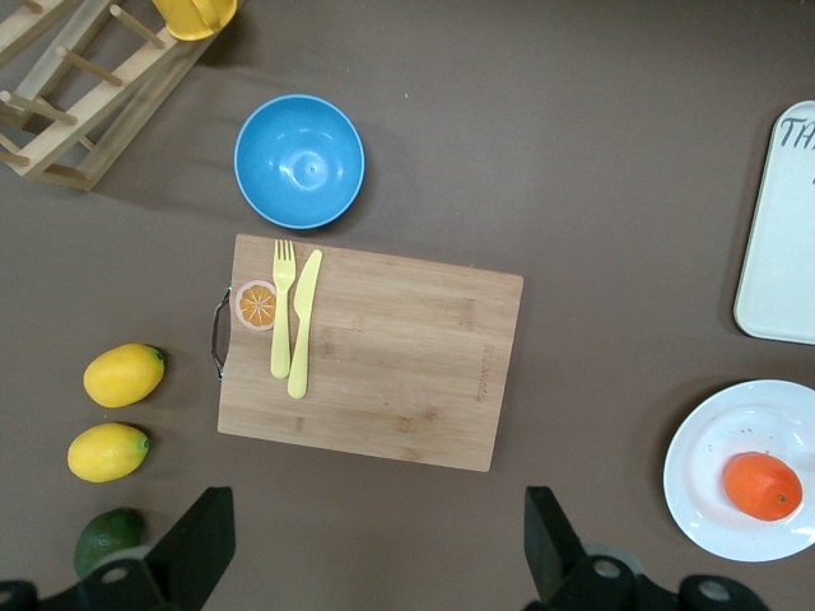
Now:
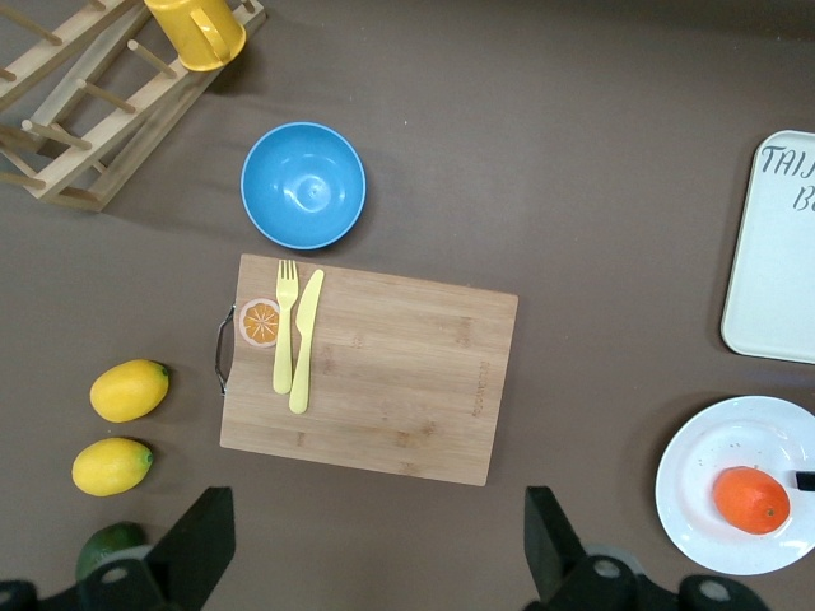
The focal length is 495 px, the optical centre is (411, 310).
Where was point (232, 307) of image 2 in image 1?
[228, 289]
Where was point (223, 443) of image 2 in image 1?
[221, 429]
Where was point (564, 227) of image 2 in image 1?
[572, 204]
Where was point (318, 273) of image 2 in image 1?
[316, 253]
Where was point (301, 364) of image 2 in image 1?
[299, 348]
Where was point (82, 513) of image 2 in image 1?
[79, 499]
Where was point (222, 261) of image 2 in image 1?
[216, 242]
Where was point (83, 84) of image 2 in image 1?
[65, 54]
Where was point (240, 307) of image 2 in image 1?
[235, 289]
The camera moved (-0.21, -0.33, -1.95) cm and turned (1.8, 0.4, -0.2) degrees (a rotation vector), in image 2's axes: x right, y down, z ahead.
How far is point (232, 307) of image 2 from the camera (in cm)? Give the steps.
In image 1: (228, 289)
Lens distortion: small
Corrected for the turn = (228, 289) rotated by (-1.8, -0.4, 0.2) degrees = (224, 304)
Parallax in x = 224 - 232 = -8 px, too small to triangulate
Estimated depth: about 59.1 cm
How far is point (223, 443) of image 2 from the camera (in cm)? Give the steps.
In image 1: (221, 429)
Lens distortion: small
Corrected for the turn = (221, 429) rotated by (-1.8, -0.4, 0.2) degrees = (215, 445)
Parallax in x = 215 - 223 = -8 px, too small to triangulate
Estimated depth: about 60.4 cm
